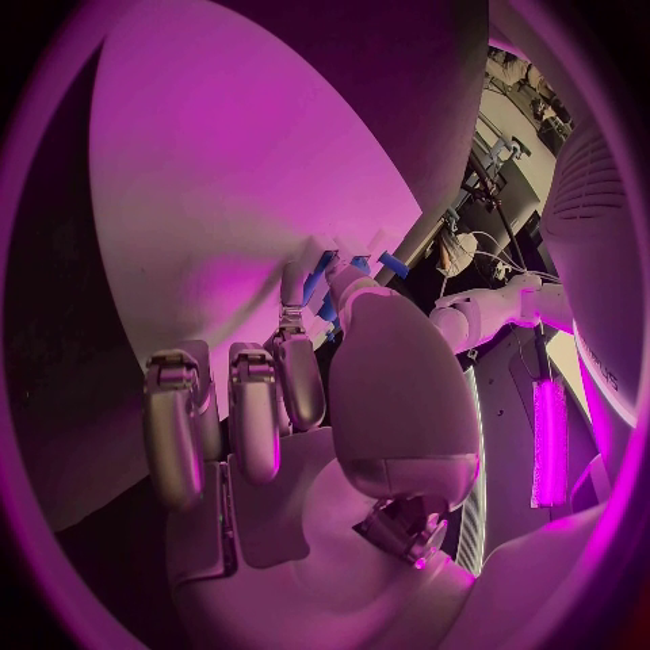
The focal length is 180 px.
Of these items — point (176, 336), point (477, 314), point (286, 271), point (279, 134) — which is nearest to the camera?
point (279, 134)

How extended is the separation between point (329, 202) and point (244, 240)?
0.056 m

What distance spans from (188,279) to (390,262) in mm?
239

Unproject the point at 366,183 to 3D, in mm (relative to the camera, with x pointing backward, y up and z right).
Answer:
(-113, 80, 33)

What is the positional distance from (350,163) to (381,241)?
143 millimetres

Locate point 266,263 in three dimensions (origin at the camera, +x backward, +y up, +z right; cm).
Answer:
(-10.2, 2.9, -3.1)

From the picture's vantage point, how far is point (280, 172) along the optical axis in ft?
0.217

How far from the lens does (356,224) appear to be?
14.7 centimetres

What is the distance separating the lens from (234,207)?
63mm

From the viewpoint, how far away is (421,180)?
7.12 inches

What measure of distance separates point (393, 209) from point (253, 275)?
0.536 ft

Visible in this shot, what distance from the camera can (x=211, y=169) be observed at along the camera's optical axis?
46 millimetres

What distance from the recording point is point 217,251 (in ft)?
0.232

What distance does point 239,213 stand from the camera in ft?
0.217

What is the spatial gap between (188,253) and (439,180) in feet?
1.136

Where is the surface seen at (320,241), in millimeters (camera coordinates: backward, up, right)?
(-116, 44, 1)

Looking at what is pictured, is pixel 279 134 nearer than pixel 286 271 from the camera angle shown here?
Yes

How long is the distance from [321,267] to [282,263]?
0.028 meters

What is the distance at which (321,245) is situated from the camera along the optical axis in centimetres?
11.6

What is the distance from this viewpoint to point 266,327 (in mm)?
160

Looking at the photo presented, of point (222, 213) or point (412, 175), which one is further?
point (412, 175)

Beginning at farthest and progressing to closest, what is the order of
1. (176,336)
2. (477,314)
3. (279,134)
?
(477,314)
(176,336)
(279,134)

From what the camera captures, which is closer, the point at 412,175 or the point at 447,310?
the point at 412,175
